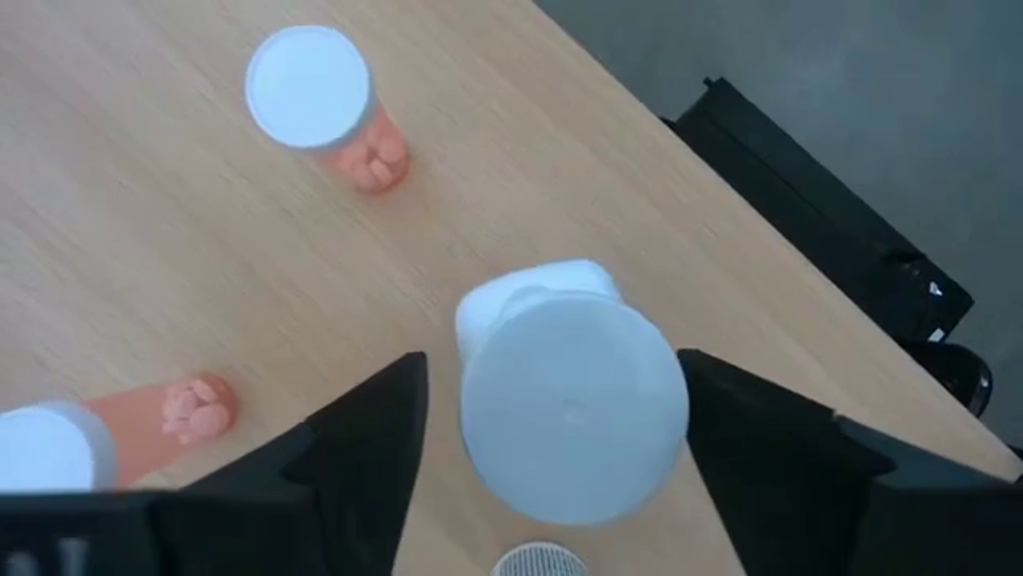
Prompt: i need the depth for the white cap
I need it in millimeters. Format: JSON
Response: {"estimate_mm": 86}

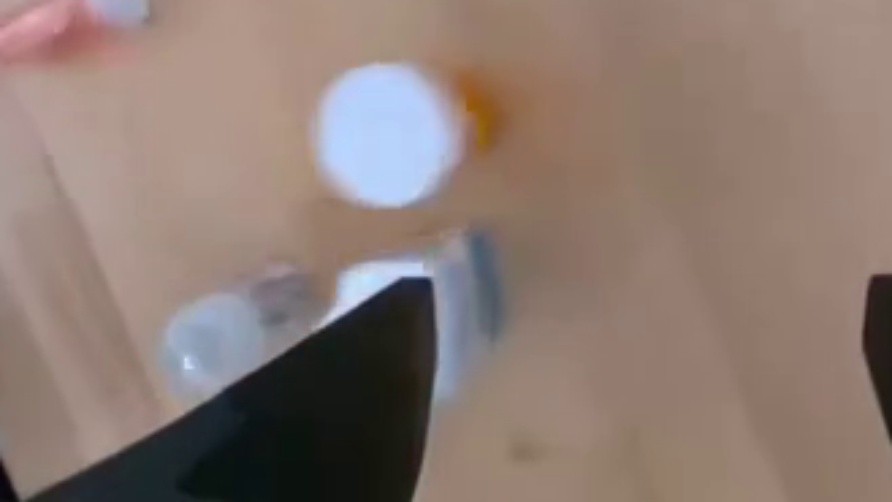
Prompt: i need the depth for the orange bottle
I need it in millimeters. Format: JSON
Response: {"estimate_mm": 270}

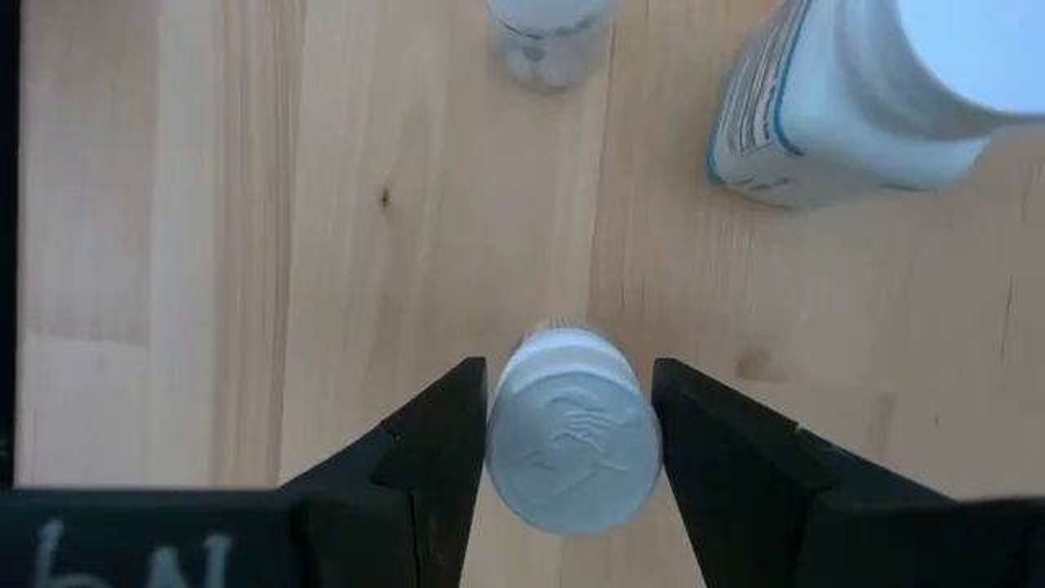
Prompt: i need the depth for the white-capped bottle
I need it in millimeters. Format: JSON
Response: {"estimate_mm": 92}

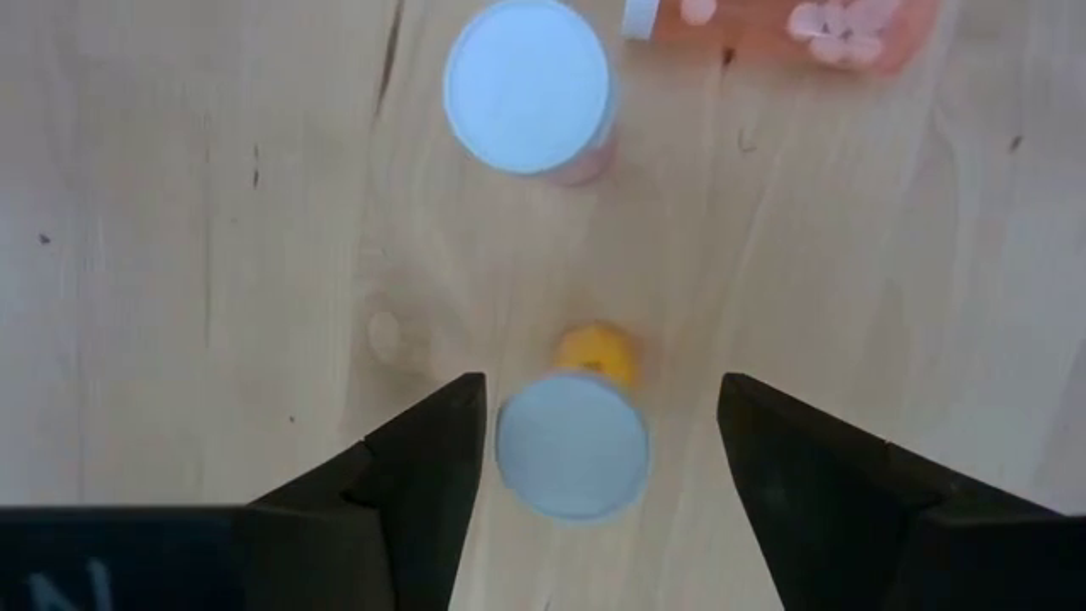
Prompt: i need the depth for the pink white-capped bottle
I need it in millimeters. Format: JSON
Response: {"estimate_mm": 86}

